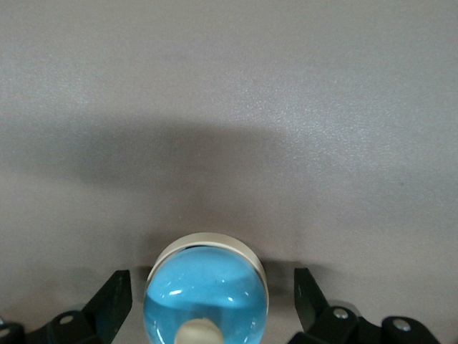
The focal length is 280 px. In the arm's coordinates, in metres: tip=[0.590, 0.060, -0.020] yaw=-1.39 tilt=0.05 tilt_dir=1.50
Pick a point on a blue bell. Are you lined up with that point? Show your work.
Blue bell: at (206, 297)
Going straight down, the gripper lands at: (212, 274)
Gap right in the picture ~ 0.002 m
Gap up in the picture ~ 0.011 m, ignoring height (the point only appears below the landing spot because of the viewpoint)
Picture right, in the arm's axes = (cos(yaw), sin(yaw)) = (cos(-1.39), sin(-1.39)) = (0.180, -0.984)
Picture up, in the arm's axes = (-sin(yaw), cos(yaw)) = (0.984, 0.180)
Move = gap right * picture right + gap up * picture up = 0.002 * (0.180, -0.984) + 0.011 * (0.984, 0.180) = (0.011, 0.000) m
Target = tip + move = (0.590, 0.060) + (0.011, 0.000) = (0.601, 0.060) m
Distance to move = sqrt(0.011**2 + 0.000**2) = 0.011 m
Lined up (within 0.02 m)? 0.011 < 0.02, so yes
